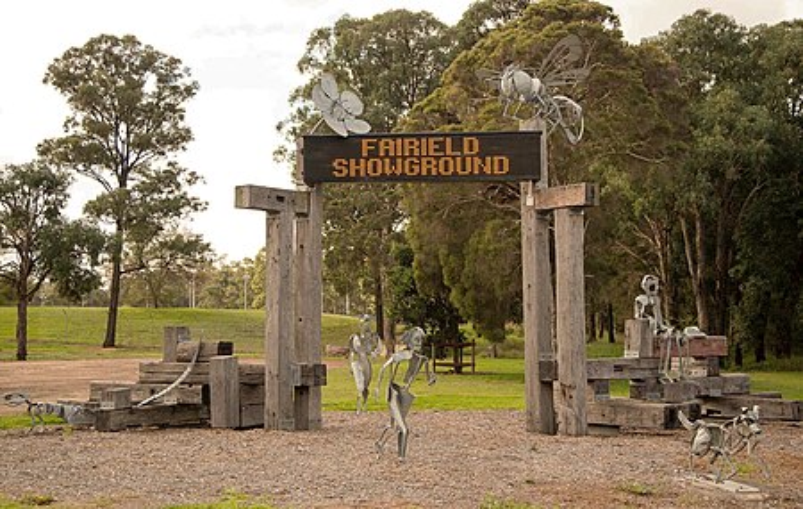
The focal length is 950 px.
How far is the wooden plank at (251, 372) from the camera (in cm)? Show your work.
Edges: (239, 374), (265, 374)
Physical size ≈ 38.1 cm
Size in pixels = 265 - 239 = 26 px
Depth = focal length · physical size / size in pixels = 950 · 38.1 / 26 = 1392.1 cm
